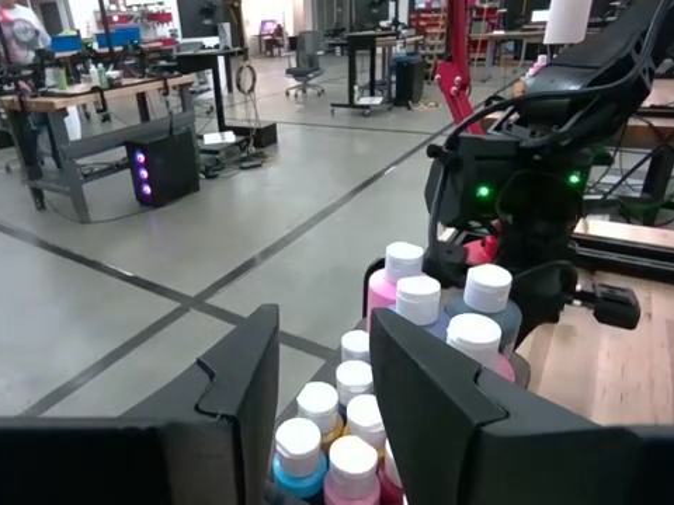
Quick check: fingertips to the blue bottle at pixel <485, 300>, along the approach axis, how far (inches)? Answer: 6.9 in
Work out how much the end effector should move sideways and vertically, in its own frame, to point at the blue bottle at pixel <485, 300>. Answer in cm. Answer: right by 12.0 cm and down by 7.4 cm
